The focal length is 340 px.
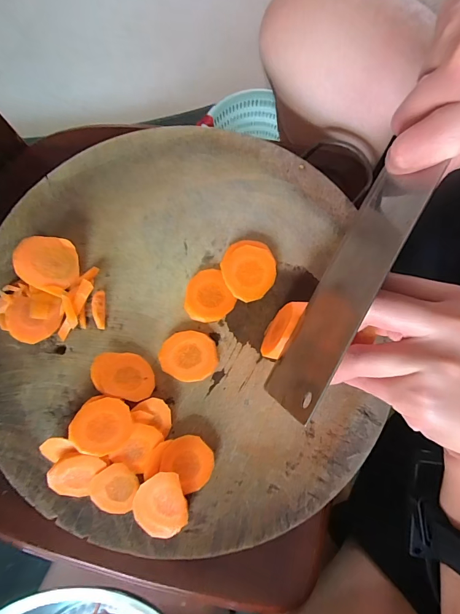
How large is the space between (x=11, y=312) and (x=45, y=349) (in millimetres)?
37

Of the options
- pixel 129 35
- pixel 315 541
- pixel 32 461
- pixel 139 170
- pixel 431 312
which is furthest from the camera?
pixel 129 35

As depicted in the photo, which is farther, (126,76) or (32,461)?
(126,76)

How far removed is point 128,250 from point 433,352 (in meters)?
0.233

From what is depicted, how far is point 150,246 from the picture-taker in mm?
291

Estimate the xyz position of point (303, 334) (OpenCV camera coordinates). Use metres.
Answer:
(0.046, 0.018, 0.214)

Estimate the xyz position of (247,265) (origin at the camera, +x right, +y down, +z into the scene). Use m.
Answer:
(0.014, -0.034, 0.277)

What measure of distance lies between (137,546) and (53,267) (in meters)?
0.218

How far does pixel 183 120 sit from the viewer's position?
84.3 centimetres

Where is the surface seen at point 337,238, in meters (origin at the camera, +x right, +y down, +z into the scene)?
(0.092, -0.058, 0.291)

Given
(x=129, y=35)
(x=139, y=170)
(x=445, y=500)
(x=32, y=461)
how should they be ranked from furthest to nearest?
(x=129, y=35) → (x=139, y=170) → (x=32, y=461) → (x=445, y=500)

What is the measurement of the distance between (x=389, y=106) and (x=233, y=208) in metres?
0.176

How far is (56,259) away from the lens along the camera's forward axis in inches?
10.64

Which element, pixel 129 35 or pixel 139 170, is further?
pixel 129 35

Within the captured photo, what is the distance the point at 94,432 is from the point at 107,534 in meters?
0.080

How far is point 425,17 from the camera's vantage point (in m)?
0.301

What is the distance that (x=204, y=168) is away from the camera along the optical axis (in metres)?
0.300

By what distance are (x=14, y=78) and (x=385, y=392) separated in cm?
120.2

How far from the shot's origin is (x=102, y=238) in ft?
0.951

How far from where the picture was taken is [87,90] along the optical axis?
100.9cm

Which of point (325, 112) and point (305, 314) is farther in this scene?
point (325, 112)

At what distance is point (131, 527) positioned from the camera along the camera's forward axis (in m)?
0.252

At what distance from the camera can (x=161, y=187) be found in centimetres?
29.8
